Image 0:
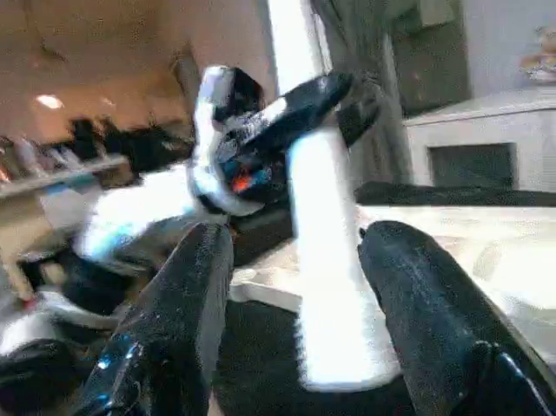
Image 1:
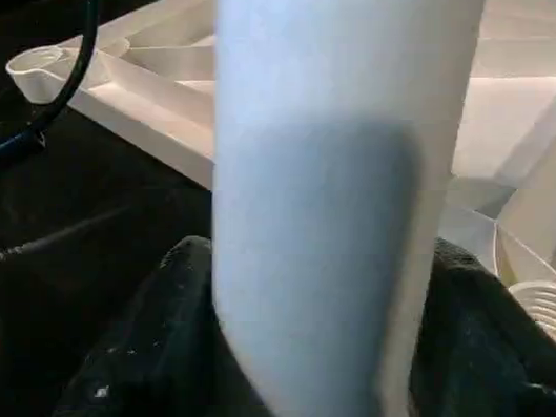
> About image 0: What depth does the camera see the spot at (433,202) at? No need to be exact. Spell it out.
eighty-two centimetres
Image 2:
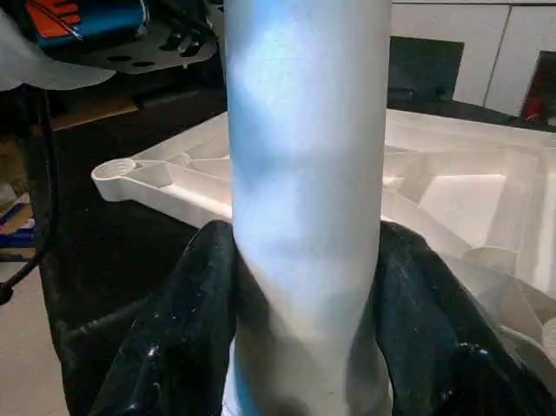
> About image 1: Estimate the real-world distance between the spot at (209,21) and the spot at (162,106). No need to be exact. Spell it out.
fourteen centimetres
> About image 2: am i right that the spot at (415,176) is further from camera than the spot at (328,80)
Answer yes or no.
yes
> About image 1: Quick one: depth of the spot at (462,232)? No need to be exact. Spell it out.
nineteen centimetres
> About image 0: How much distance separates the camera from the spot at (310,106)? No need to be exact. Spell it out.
twenty-two centimetres
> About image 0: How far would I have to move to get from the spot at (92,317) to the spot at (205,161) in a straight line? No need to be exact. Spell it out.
twenty centimetres
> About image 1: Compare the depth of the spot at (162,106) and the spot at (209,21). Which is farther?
the spot at (209,21)
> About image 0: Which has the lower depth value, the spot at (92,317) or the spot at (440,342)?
the spot at (440,342)
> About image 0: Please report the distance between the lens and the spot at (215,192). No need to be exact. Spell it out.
twenty-five centimetres
